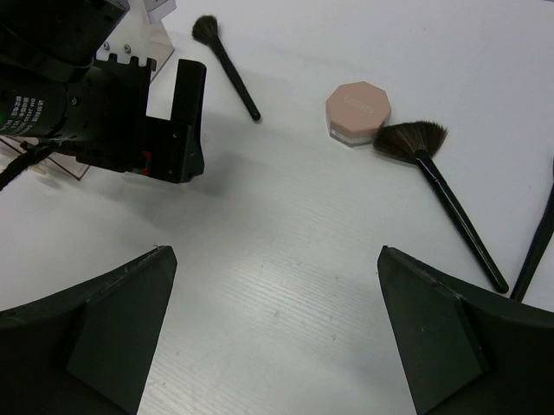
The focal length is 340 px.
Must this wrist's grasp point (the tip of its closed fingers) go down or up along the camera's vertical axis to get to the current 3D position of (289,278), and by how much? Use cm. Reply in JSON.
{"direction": "down", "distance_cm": 4.6}

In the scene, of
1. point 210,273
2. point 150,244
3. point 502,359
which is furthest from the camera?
point 150,244

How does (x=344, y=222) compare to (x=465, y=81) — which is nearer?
(x=344, y=222)

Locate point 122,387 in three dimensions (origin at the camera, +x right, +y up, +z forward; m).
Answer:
(-0.046, -0.055, 0.102)

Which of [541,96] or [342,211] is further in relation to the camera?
[541,96]

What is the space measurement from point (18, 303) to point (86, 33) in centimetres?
29.3

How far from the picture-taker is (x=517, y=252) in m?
0.298

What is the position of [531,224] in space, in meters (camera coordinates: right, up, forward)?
(0.234, -0.017, 0.306)

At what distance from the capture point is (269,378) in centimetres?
28.2

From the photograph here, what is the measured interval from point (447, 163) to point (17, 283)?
0.456m

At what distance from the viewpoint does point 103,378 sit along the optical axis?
0.300 ft

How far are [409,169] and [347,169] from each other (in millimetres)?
61

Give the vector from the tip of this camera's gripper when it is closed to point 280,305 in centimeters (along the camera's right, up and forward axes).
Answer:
(0.6, -6.9, 15.7)

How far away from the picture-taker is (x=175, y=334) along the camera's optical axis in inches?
12.08

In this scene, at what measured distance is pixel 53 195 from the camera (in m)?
0.388

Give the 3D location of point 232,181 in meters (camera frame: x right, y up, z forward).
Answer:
(-0.044, 0.027, 0.366)

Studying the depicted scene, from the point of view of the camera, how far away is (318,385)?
276 millimetres

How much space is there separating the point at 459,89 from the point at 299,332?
313 mm

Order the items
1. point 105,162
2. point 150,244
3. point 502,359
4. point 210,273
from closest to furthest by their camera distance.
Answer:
point 502,359 → point 105,162 → point 210,273 → point 150,244

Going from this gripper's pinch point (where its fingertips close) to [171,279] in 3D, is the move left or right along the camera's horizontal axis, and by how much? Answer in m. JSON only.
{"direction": "left", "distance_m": 0.045}

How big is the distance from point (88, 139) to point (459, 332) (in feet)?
0.864

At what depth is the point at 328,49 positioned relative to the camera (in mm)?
426

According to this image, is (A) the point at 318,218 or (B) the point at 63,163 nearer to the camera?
(A) the point at 318,218

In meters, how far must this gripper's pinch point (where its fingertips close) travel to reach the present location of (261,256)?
0.180

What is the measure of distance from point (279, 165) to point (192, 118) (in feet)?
0.382

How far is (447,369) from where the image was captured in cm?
8.6

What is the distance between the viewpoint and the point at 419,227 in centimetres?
31.9
